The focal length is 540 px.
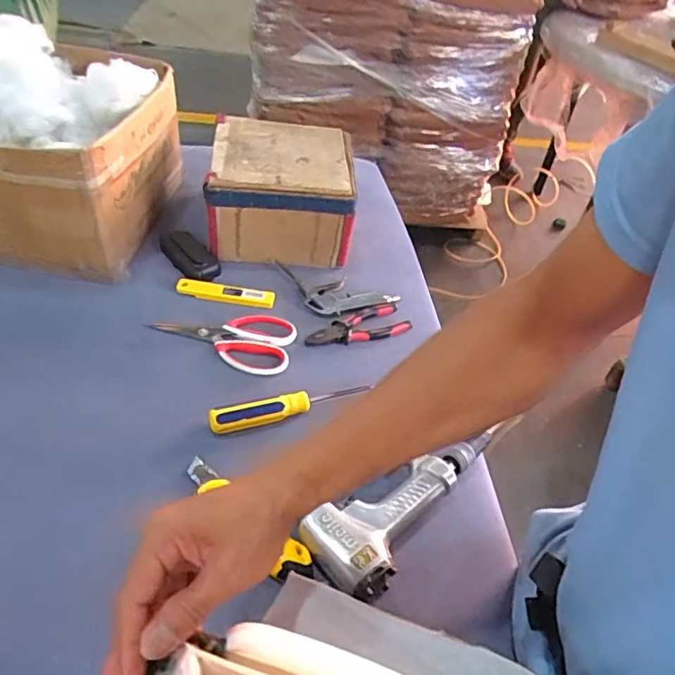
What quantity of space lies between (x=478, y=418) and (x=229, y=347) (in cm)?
40.4

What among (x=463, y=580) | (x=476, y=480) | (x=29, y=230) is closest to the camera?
(x=463, y=580)

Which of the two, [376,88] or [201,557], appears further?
[376,88]

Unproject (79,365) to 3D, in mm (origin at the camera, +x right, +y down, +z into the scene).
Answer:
(-316, 34, 666)

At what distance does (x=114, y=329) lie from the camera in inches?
27.84

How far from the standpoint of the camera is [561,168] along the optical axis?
251.9 cm

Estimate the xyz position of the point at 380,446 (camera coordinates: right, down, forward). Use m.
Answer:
(0.029, 0.073, 0.365)

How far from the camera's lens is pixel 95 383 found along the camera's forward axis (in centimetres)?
65.2

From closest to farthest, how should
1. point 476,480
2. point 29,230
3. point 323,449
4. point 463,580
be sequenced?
point 323,449, point 463,580, point 476,480, point 29,230

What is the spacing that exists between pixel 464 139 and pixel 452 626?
1.77m

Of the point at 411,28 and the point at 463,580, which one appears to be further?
the point at 411,28

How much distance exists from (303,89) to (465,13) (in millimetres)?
539

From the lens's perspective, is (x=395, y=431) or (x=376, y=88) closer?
(x=395, y=431)

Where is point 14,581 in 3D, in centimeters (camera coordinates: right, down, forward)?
(-29.4, 22.2, 49.6)

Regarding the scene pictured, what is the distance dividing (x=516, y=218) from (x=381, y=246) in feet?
6.05

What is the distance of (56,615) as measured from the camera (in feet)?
1.57

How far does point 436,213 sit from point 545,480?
3.572 ft

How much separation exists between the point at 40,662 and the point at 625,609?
44.7cm

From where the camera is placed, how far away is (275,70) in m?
1.71

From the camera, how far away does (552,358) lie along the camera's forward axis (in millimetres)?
369

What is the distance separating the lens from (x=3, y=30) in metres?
0.73

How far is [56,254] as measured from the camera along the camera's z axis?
0.74 m

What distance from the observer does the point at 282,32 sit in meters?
1.62
